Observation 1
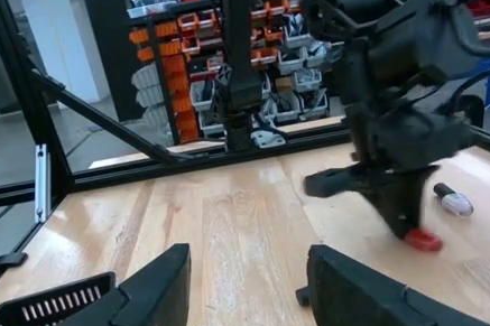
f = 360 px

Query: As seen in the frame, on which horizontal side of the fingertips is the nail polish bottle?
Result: right
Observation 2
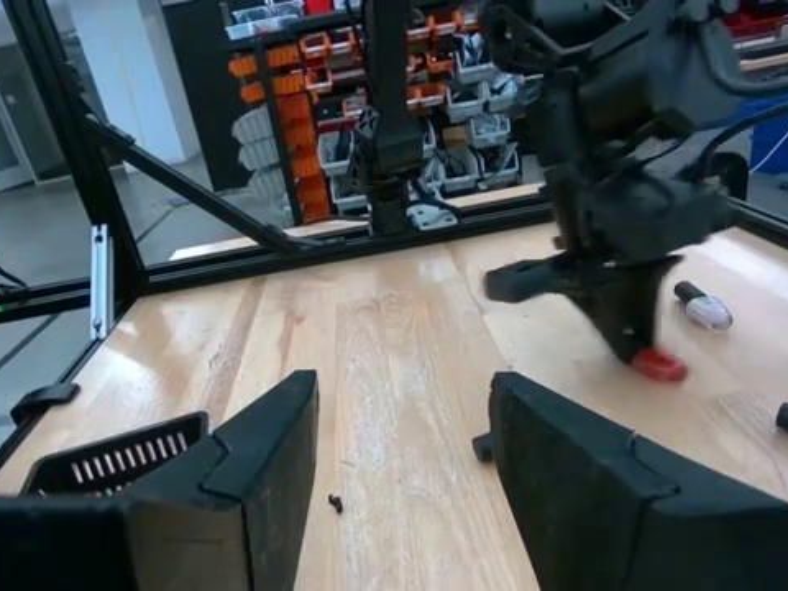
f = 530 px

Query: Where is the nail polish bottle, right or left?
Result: right
